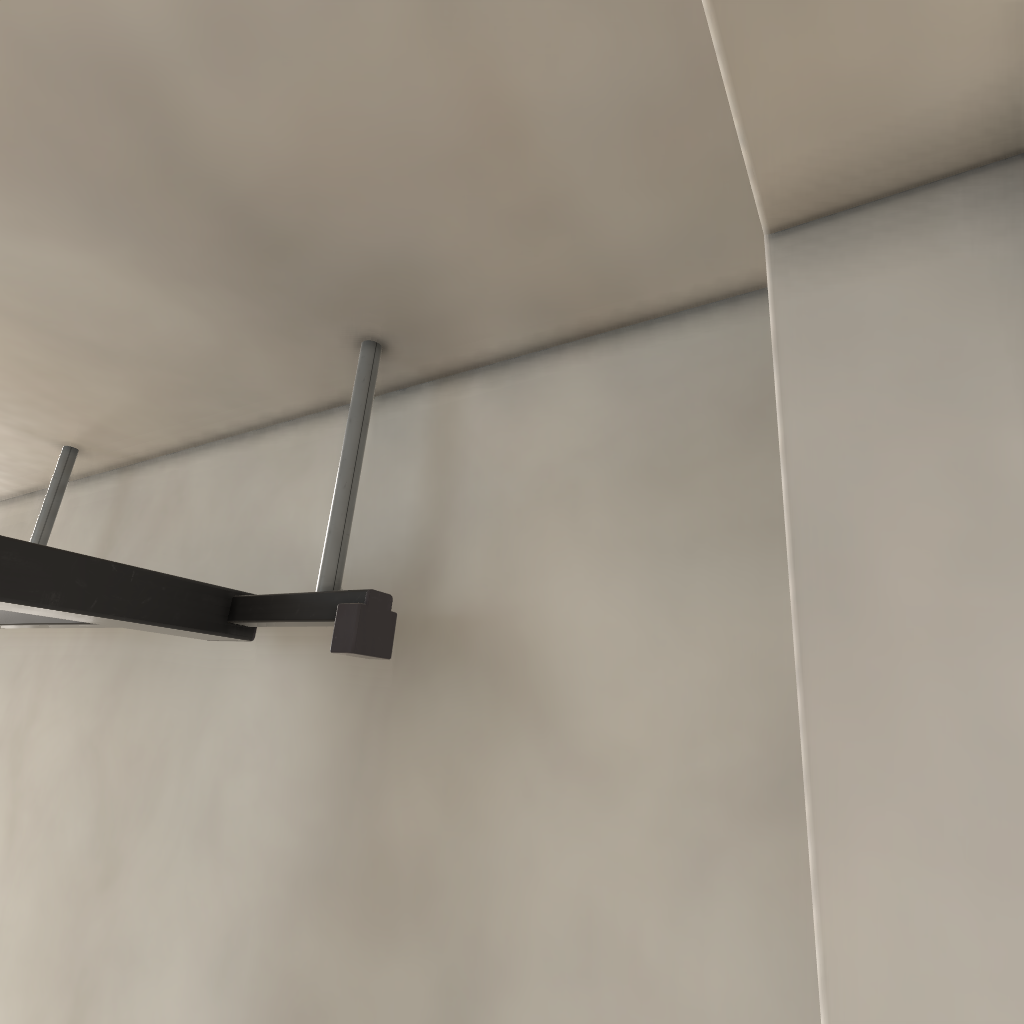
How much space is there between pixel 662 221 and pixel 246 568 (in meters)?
0.915

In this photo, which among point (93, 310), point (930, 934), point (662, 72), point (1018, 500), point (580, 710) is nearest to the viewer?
point (930, 934)

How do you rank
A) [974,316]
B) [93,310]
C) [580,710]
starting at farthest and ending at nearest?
[93,310] → [580,710] → [974,316]

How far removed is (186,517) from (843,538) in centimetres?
133.8

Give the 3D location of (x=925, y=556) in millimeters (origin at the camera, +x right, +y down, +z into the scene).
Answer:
(163, 18, 233)

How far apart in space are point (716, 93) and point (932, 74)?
13.35 inches

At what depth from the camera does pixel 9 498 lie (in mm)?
1896

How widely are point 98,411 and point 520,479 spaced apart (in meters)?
0.962

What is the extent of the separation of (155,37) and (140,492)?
1.161 meters

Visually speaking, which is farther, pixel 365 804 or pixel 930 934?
pixel 365 804

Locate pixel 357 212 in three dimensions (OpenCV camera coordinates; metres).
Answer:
(-0.175, -0.339, 0.670)

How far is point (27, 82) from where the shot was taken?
553 mm

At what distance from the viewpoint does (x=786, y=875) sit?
1.766 feet

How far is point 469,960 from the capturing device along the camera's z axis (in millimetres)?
665

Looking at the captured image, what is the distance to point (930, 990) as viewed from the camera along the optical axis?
7.68 inches

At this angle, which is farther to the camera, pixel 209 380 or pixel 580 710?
pixel 209 380

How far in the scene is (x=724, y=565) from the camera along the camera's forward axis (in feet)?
2.145

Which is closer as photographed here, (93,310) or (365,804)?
(365,804)

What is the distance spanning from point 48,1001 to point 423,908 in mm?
843

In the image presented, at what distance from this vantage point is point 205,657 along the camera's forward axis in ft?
3.591

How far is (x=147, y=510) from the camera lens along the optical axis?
4.556ft

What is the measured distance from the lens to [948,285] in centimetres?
26.0

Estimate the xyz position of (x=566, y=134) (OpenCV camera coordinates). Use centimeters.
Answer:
(5.2, -35.7, 56.1)
